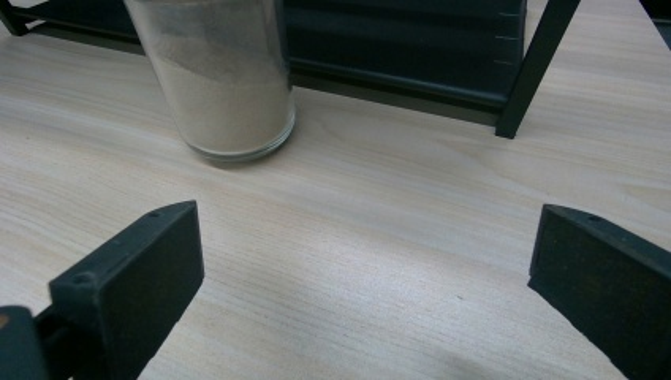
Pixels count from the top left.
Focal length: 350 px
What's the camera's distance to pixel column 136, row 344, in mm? ~64 mm.
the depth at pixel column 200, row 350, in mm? ~160 mm.
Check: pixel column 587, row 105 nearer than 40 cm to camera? Yes.
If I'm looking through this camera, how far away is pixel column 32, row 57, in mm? ~376 mm.
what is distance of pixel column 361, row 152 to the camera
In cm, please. ~25.9 cm.
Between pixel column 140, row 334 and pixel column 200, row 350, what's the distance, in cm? ~11.0 cm.
